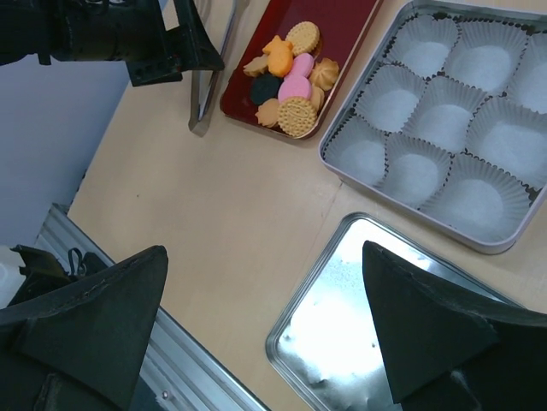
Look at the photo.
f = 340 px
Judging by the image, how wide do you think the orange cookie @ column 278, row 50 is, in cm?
The orange cookie @ column 278, row 50 measures 3 cm across.

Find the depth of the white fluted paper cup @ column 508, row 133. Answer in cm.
The white fluted paper cup @ column 508, row 133 sits 29 cm from the camera.

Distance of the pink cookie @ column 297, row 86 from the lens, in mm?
The pink cookie @ column 297, row 86 has a depth from the camera of 400 mm.

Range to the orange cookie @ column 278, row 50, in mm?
The camera is separated from the orange cookie @ column 278, row 50 by 428 mm.

